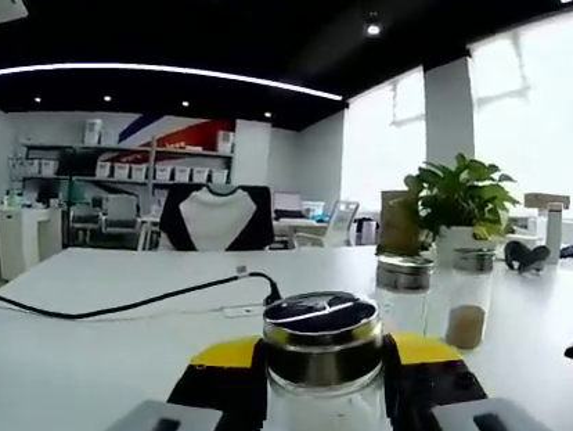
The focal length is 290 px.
I'm wondering how far the seasoning bottle seen at x=321, y=384 is from the point at x=530, y=168. -> 259.4 centimeters
how far away is the seasoning bottle seen at x=321, y=384 from the camera in this shot -> 8.8 centimeters
What depth would a depth sensor at the camera report for the point at x=253, y=125? -> 533.7 centimeters
The point at x=240, y=331 vs the point at x=289, y=344, which is nearer the lens? -> the point at x=289, y=344
Let me know whether the point at x=303, y=379 is farther from the camera than 5 centimeters. -> yes
Tell me the distance between the point at x=378, y=103 and the point at x=289, y=344. -> 410.4 centimeters
